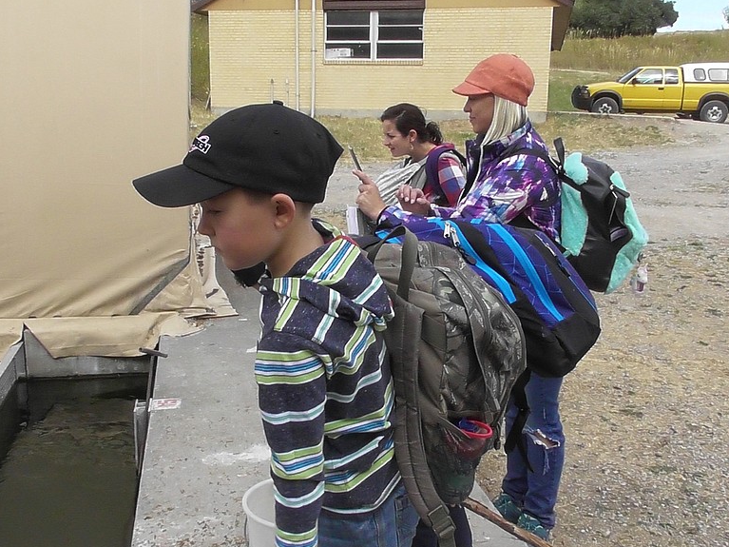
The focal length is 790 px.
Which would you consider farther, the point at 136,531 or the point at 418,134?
the point at 418,134

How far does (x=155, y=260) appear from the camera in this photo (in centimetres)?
540

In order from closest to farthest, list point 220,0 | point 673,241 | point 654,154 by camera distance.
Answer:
point 673,241 < point 654,154 < point 220,0

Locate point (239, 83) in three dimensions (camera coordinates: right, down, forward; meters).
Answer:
(-3.26, -4.93, 20.50)

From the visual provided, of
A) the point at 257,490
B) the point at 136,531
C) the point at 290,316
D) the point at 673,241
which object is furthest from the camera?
the point at 673,241

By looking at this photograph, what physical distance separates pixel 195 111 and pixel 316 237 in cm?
2026

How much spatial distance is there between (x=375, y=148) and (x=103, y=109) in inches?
447

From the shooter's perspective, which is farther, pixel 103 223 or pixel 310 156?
pixel 103 223

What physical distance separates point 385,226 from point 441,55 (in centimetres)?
1816

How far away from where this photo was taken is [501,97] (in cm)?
279

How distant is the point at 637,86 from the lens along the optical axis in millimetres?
22260

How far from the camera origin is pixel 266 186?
1520 millimetres

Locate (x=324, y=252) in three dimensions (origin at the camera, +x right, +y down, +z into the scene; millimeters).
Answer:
(-81, -42, 1588)

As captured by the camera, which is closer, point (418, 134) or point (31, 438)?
point (418, 134)

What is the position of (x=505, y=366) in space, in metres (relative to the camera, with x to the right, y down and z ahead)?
(0.33, 0.22, 1.87)

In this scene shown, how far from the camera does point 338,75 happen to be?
20.2 metres

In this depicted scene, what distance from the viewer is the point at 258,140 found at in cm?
151

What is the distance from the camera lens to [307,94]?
20388 mm

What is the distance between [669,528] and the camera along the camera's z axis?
335 cm

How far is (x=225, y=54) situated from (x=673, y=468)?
18456 millimetres

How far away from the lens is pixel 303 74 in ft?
66.5

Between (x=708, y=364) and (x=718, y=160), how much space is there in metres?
11.4

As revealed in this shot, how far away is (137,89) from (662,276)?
16.2 ft
